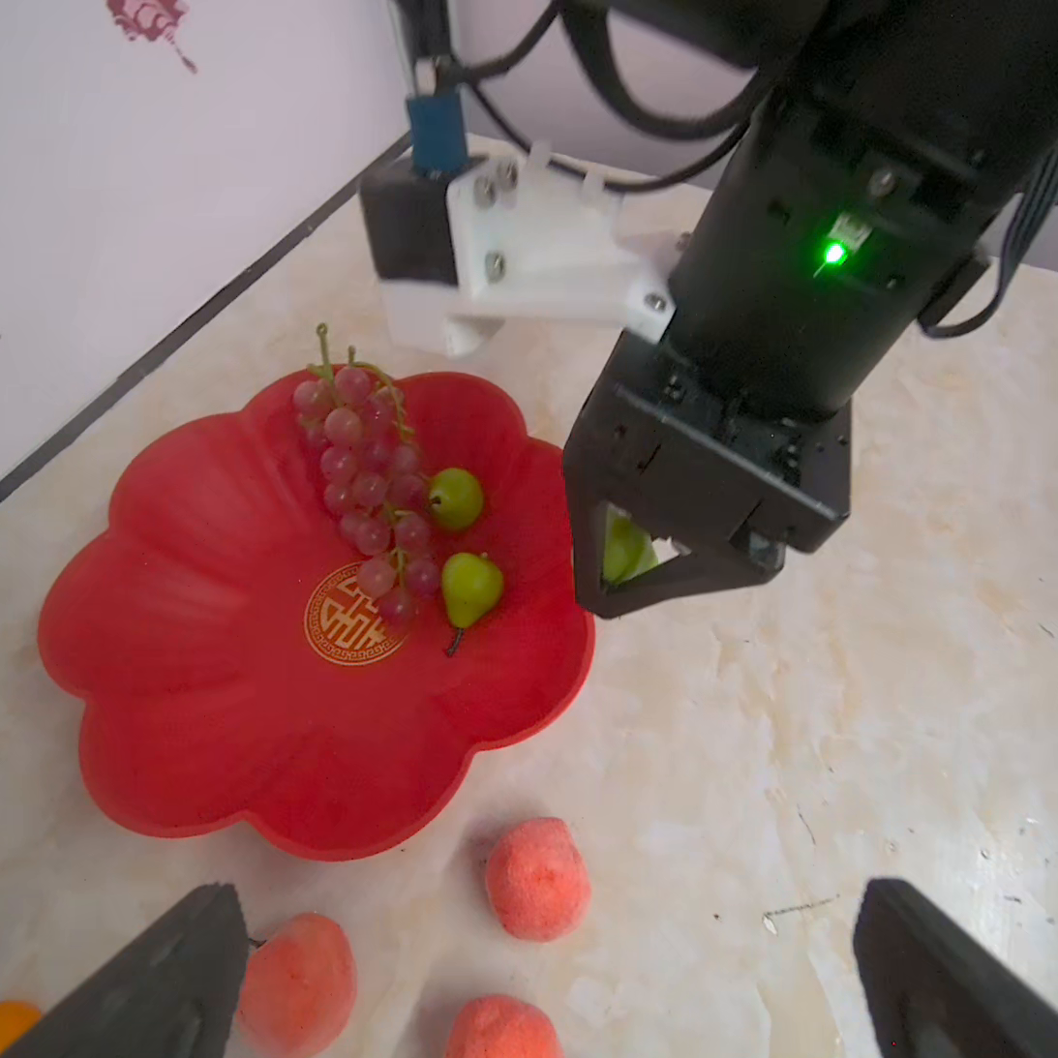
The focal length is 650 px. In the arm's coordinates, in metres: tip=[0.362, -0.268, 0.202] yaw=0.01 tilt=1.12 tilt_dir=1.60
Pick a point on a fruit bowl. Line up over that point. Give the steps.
Fruit bowl: pixel (208, 705)
Going straight down, the gripper lands at: (554, 1016)
Gap right in the image ≈ -0.159 m
Gap up in the image ≈ 0.115 m
Image right, in the arm's axes = (cos(yaw), sin(yaw)) = (cos(0.01), sin(0.01)) = (1.000, 0.010)
Image up, in the arm's axes = (-sin(yaw), cos(yaw)) = (-0.010, 1.000)
Move = gap right × image right + gap up × image up = -0.159 × (1.000, 0.010) + 0.115 × (-0.010, 1.000) = (-0.160, 0.113) m
Goal = tip + move = (0.362, -0.268) + (-0.160, 0.113) = (0.202, -0.155) m
Length of the move = √((-0.160)² + 0.113²) = 0.196 m
Already lined up (within 0.02 m)? 0.196 ≥ 0.02, so no
